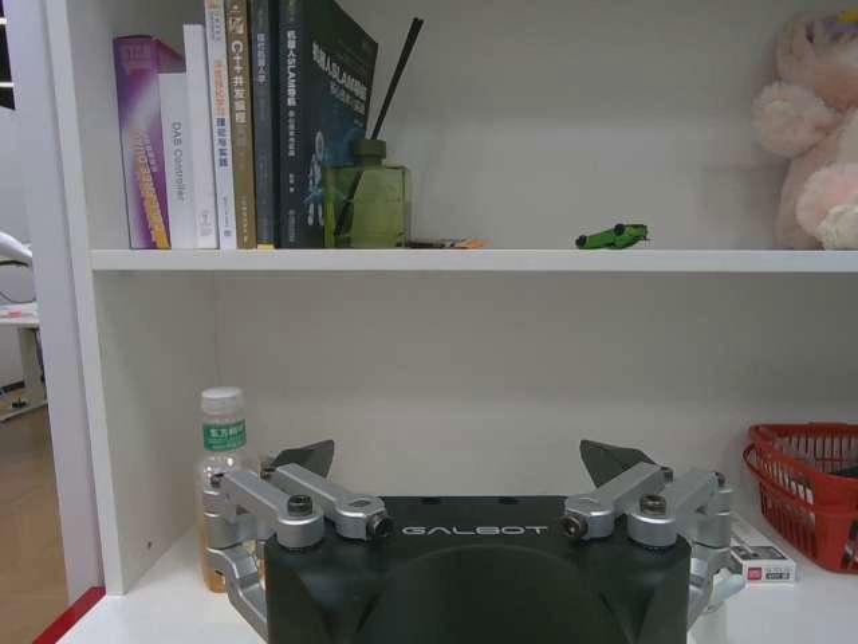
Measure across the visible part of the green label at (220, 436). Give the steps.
Real size ≈ 3.8 cm
Edge pixels: (204, 439), (244, 434)
Size in pixels = sqrt((244 - 204)^2 + (439 - 434)^2) = 40 px
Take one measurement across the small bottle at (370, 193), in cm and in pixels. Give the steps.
Real size ≈ 9.3 cm
Edge pixels: (325, 193), (409, 193)
Size in pixels = 409 - 325 = 84 px
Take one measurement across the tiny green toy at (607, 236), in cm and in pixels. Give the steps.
Real size ≈ 7.5 cm
Edge pixels: (579, 236), (646, 236)
Size in pixels = 646 - 579 = 67 px
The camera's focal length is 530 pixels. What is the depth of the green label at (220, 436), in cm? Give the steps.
Depth = focal length * real size / size in pixels = 530 * 3.8 / 40 = 50.4 cm
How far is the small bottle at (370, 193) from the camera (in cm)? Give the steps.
Depth = focal length * real size / size in pixels = 530 * 9.3 / 84 = 58.7 cm
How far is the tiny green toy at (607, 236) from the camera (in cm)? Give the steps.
Depth = focal length * real size / size in pixels = 530 * 7.5 / 67 = 59.3 cm
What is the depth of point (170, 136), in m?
0.52
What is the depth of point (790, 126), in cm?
55.4
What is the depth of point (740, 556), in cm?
56.5
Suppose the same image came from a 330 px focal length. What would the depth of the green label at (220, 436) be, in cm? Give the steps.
Depth = focal length * real size / size in pixels = 330 * 3.8 / 40 = 31.4 cm
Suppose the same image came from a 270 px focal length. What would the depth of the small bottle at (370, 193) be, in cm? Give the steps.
Depth = focal length * real size / size in pixels = 270 * 9.3 / 84 = 29.9 cm
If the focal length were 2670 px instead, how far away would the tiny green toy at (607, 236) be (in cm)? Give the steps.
Depth = focal length * real size / size in pixels = 2670 * 7.5 / 67 = 298.9 cm
